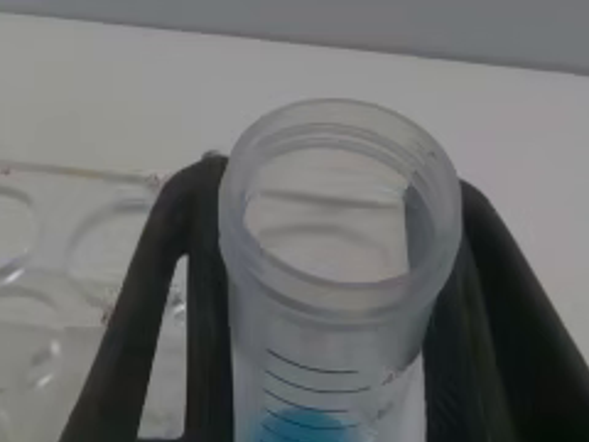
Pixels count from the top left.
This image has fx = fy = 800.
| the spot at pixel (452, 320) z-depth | 4 in |
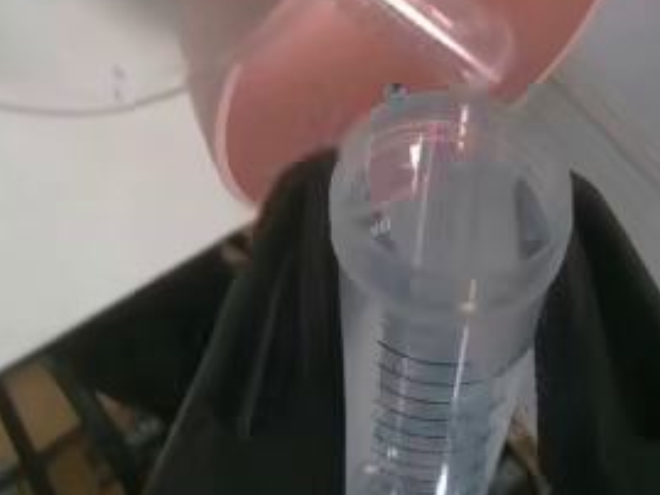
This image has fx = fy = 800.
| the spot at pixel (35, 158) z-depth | 11 in |
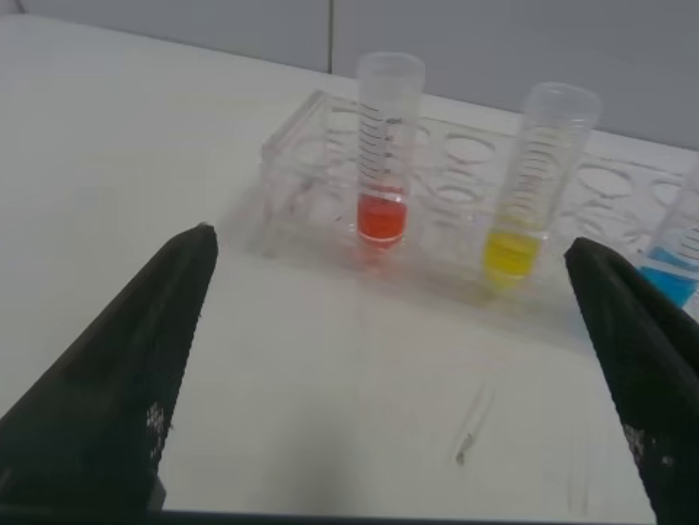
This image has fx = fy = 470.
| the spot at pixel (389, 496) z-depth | 8 in |
